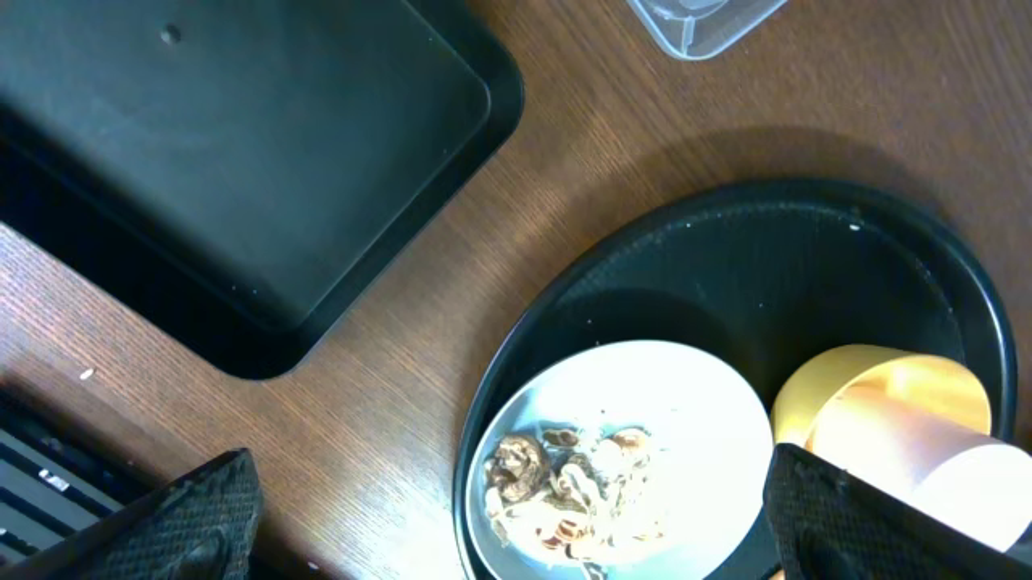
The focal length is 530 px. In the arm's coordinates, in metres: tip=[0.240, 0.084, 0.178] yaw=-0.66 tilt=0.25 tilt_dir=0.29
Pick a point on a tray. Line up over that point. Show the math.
Tray: at (776, 271)
Spot straight below the gripper: (462, 265)
Offset right in the picture ~ 0.182 m
Offset up in the picture ~ -0.006 m
Picture right, in the arm's axes = (cos(yaw), sin(yaw)) = (cos(-0.66), sin(-0.66)) = (0.790, -0.613)
Picture up, in the arm's axes = (-sin(yaw), cos(yaw)) = (0.613, 0.790)
Move = offset right * picture right + offset up * picture up = 0.182 * (0.790, -0.613) + (-0.006) * (0.613, 0.790) = (0.140, -0.116) m
Goal = tip + move = (0.240, 0.084) + (0.140, -0.116) = (0.380, -0.032) m
Distance to move = sqrt(0.140**2 + (-0.116)**2) = 0.182 m
Lined up before moving (within 0.02 m)? 0.182 >= 0.02, so no
